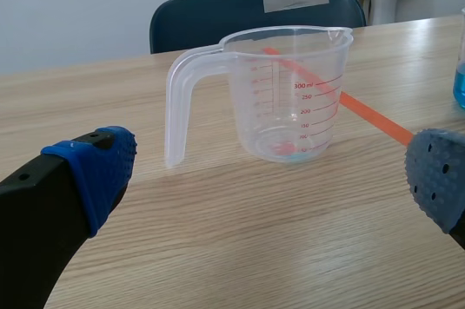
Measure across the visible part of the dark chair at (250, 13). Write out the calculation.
True size ~ 42.1 cm
Opposite edges: (150, 27), (357, 0)
Size in pixels = sqrt((357 - 150)**2 + (27 - 0)**2) = 209 px
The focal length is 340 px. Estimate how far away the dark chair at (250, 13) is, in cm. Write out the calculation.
Distance = focal length * true size / size in pixels = 340 * 42.1 / 209 = 68.5 cm
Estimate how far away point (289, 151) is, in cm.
25.6
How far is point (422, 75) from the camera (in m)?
0.415
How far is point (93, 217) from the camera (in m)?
0.094
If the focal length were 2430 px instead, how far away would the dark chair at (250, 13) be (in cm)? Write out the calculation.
Distance = focal length * true size / size in pixels = 2430 * 42.1 / 209 = 489.5 cm
